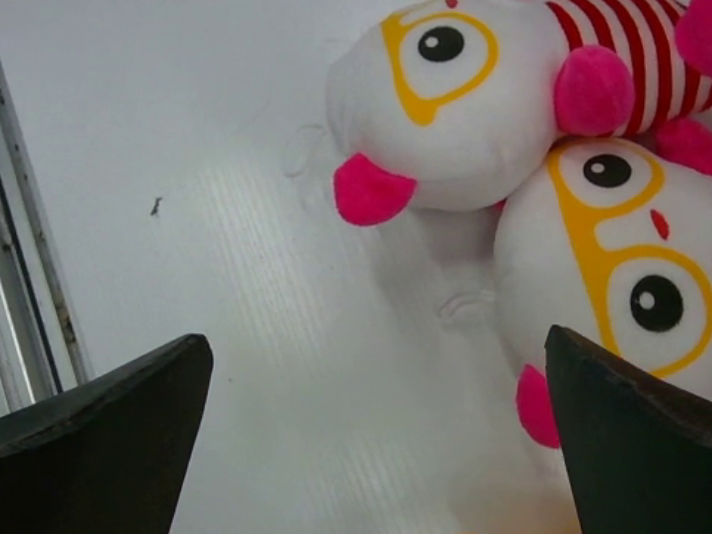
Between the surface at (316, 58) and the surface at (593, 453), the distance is 30 centimetres.
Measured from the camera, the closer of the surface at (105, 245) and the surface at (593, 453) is the surface at (593, 453).
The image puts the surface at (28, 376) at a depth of 37 centimetres.
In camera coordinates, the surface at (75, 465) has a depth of 9 centimetres.
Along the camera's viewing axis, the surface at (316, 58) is 36 centimetres out.
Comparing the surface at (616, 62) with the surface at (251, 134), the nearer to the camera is the surface at (616, 62).
